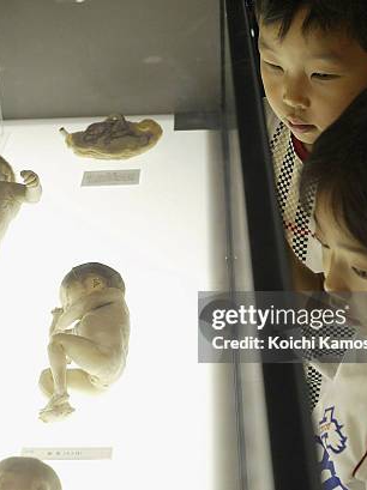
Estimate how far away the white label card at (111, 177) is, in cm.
193.0
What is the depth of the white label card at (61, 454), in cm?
121.0
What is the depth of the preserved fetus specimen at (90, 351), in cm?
128.9
